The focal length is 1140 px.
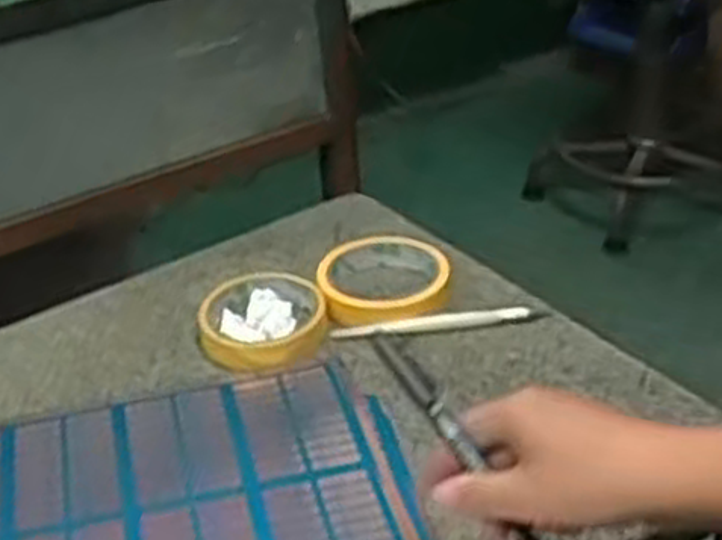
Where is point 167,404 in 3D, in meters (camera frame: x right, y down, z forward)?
(-0.123, 0.085, 0.719)

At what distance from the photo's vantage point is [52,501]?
64.9 cm

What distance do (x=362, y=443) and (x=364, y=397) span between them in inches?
1.79

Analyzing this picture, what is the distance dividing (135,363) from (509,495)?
0.323 metres

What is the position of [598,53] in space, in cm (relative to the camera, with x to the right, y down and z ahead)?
(51.4, -47.2, 252.6)

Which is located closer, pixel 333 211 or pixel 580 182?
pixel 333 211

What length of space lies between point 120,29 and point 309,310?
24.2cm

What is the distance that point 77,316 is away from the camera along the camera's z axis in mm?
809

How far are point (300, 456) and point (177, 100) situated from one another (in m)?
0.310

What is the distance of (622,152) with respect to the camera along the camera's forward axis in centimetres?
195.8

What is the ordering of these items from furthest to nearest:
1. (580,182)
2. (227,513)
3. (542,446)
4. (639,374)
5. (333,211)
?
(580,182), (333,211), (639,374), (227,513), (542,446)

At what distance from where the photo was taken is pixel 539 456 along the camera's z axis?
51.9 centimetres

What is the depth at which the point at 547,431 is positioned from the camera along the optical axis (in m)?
0.522

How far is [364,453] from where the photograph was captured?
681mm

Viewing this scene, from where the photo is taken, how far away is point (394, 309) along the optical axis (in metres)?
0.791

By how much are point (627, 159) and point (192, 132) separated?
1216 mm

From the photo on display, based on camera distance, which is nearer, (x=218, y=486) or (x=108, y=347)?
(x=218, y=486)

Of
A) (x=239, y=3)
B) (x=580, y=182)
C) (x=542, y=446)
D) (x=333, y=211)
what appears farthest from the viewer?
(x=580, y=182)

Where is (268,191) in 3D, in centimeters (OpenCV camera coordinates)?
(-8.0, -6.8, 98.6)

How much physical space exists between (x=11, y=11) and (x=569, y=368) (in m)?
0.436

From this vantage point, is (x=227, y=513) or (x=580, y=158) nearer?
(x=227, y=513)

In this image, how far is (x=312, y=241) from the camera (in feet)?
2.955

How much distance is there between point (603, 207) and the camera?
193.4 cm
